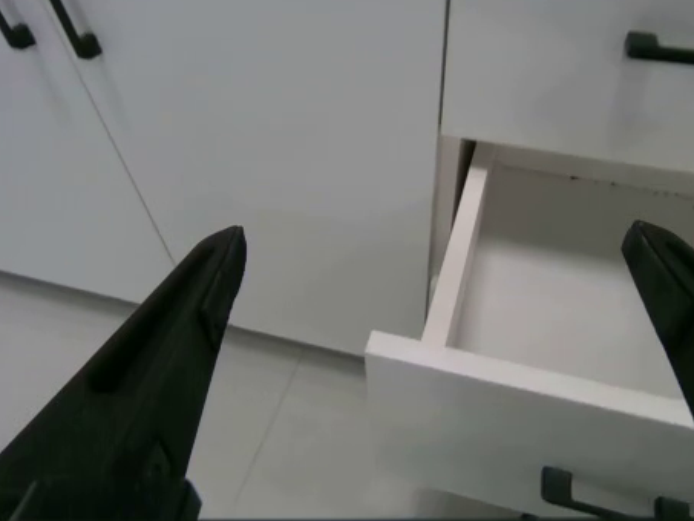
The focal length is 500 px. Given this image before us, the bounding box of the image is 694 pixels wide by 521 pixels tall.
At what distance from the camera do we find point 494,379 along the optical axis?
0.284 meters

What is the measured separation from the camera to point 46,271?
90.6 cm

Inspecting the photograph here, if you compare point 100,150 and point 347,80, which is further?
point 100,150

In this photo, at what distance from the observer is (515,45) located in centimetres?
36.5

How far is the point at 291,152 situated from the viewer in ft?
1.706

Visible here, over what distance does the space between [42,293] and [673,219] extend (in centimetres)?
111.5

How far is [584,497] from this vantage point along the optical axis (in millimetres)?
363

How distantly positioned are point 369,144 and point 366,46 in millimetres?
95

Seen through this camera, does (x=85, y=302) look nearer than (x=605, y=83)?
No

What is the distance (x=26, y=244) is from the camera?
0.852 metres

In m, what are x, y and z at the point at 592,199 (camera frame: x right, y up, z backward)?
(0.319, 0.079, -0.614)

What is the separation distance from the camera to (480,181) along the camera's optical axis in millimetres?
459

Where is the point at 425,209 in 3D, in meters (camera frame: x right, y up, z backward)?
(0.083, 0.054, -0.515)

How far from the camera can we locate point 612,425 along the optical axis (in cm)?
27.8

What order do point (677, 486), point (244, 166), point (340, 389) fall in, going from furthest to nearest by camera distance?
point (340, 389) → point (244, 166) → point (677, 486)

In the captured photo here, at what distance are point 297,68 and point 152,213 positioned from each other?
12.98 inches

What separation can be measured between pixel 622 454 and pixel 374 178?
1.087ft

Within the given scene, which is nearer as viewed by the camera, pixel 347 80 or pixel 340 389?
pixel 347 80

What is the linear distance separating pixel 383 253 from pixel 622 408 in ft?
1.161

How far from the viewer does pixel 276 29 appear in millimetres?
426

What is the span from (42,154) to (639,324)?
736mm

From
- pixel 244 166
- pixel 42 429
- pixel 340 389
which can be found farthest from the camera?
pixel 340 389

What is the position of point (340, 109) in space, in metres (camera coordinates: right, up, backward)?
(-0.004, 0.138, -0.461)
